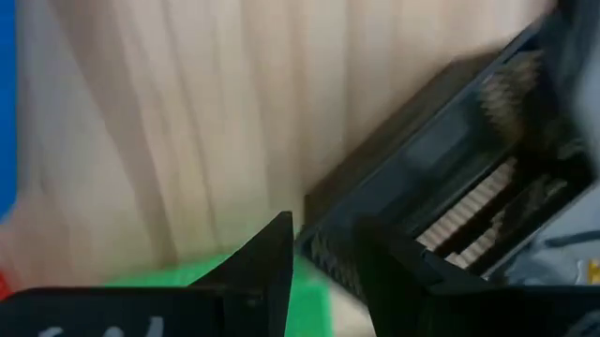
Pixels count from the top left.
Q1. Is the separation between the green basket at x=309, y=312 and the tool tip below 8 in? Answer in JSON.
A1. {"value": true}

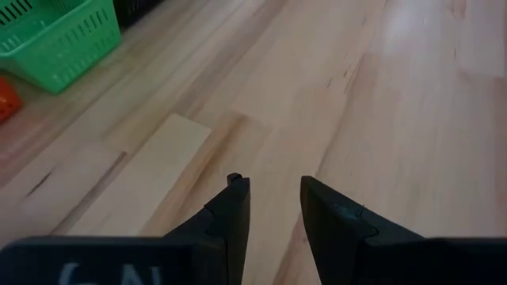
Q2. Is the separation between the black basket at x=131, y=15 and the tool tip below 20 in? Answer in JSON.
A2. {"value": true}

